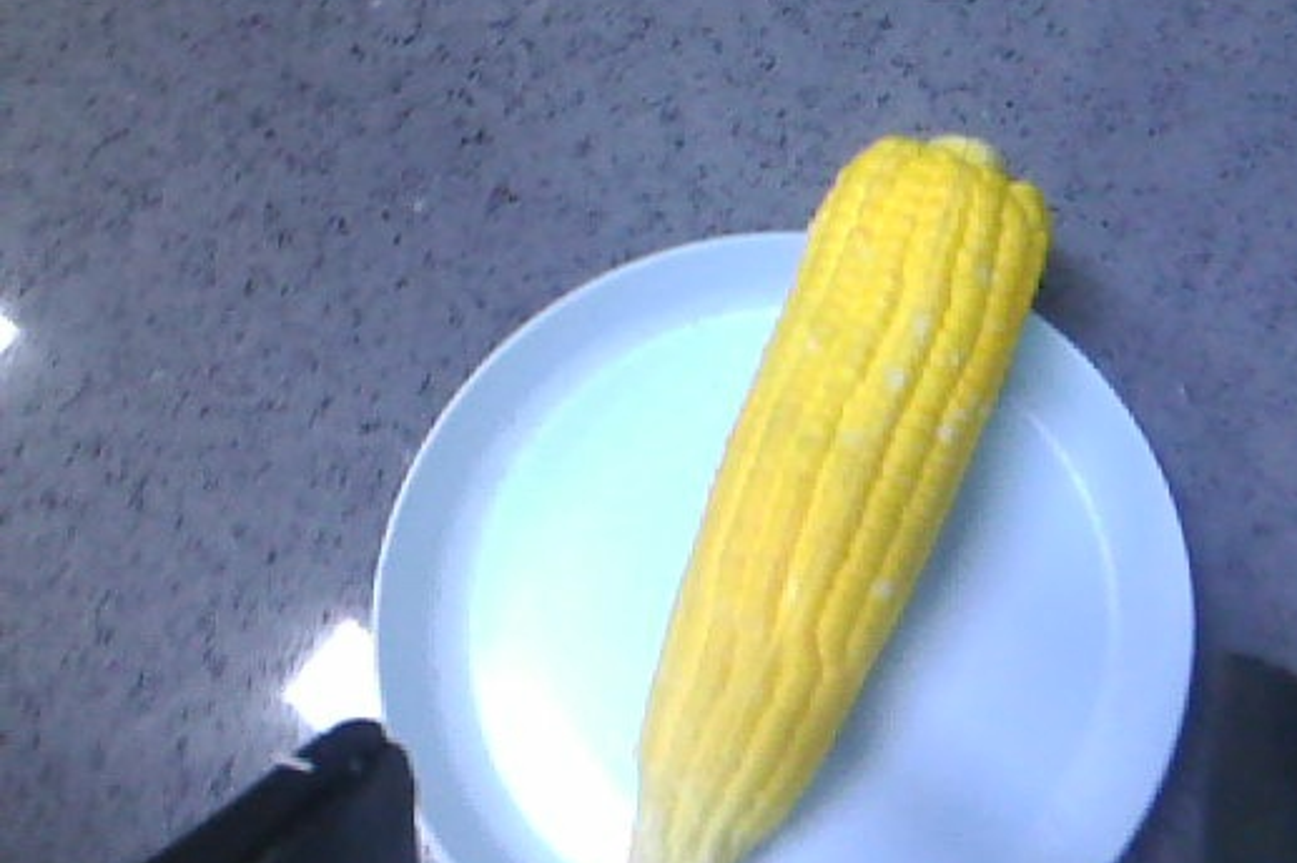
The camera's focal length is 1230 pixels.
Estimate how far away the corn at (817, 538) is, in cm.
26.0
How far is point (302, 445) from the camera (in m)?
0.318
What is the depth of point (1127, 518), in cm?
28.5
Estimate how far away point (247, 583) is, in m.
0.309
